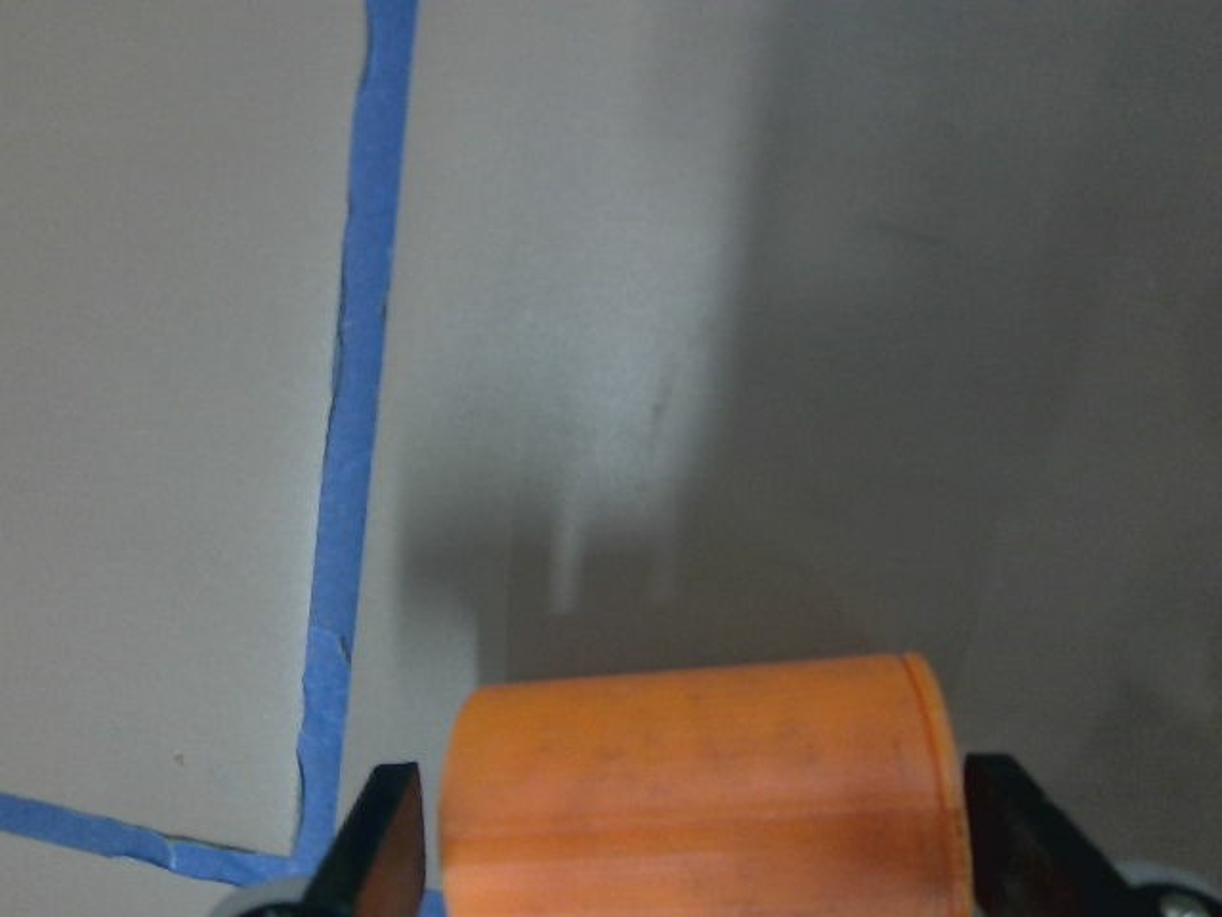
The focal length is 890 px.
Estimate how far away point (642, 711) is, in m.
0.15
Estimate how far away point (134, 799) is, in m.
0.20
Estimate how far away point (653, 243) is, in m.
0.16
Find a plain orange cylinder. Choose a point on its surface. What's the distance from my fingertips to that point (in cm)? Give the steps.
Where the fingertips would meet: pixel (684, 779), depth ≈ 16.0 cm
Plain orange cylinder: pixel (791, 788), depth ≈ 13.5 cm
Ahead = object depth - fingertip depth = 13.5 - 16.0 = -2.5 cm
Right of the fingertips ≈ 1.4 cm
Down from the fingertips ≈ -0.8 cm
Straight-line distance = √(ahead² + right² + down²) = √((-2.5)² + 1.4² + (-0.8)²) = 3.0 cm
